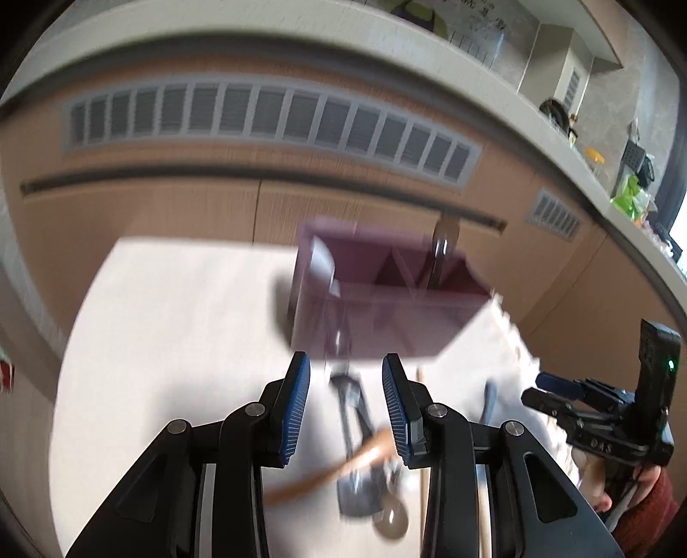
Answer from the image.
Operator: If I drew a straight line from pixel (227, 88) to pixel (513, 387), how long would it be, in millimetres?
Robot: 501 millimetres
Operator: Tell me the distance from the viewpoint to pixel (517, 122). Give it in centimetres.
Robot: 26.0 centimetres
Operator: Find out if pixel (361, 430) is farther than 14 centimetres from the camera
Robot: Yes
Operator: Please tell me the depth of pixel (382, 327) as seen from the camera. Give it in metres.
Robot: 0.215 metres
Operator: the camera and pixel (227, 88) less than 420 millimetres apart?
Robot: Yes
